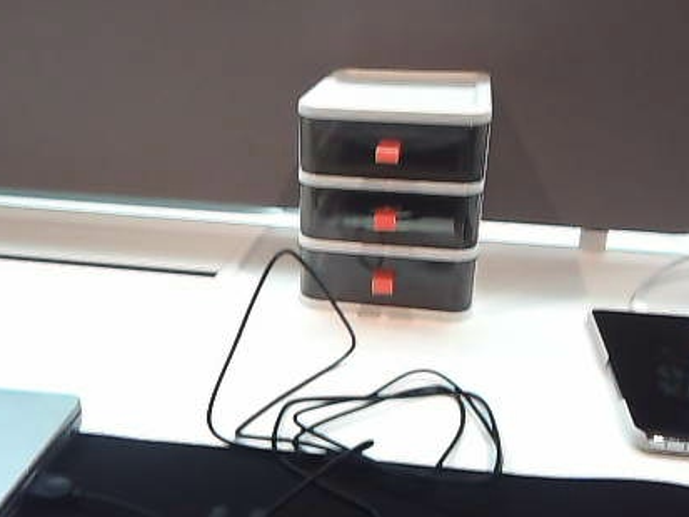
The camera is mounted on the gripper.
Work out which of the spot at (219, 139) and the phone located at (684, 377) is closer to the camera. the phone located at (684, 377)
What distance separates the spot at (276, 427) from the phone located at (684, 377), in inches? 10 in
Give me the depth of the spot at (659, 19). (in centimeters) 62 cm
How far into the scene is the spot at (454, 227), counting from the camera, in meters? 0.55 m
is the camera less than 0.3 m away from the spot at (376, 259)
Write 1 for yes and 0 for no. 0
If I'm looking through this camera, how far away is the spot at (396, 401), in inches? 18 in
